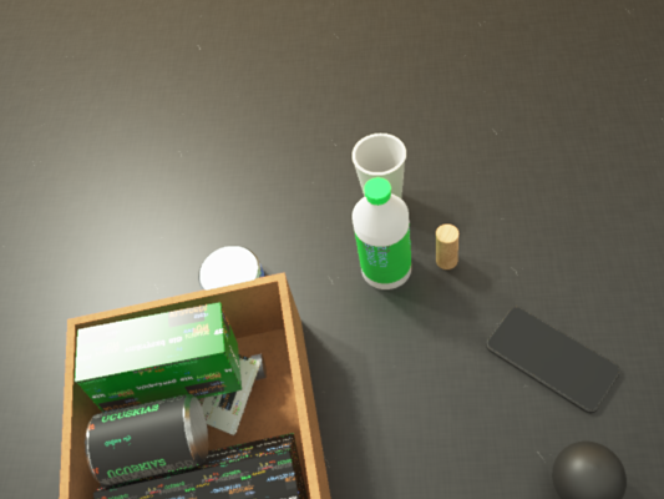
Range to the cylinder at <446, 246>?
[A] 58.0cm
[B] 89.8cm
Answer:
B
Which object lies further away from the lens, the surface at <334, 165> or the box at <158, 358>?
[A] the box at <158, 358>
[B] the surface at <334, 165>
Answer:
B
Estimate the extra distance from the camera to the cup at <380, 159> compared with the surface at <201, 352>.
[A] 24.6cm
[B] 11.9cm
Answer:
A
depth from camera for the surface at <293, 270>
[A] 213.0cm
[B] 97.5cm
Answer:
B
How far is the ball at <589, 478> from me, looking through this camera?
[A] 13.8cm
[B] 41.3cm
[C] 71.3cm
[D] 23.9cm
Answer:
C
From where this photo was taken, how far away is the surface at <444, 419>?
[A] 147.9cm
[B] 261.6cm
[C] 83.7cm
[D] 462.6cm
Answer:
C
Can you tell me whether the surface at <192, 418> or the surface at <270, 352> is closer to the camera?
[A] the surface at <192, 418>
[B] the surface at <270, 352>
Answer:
A
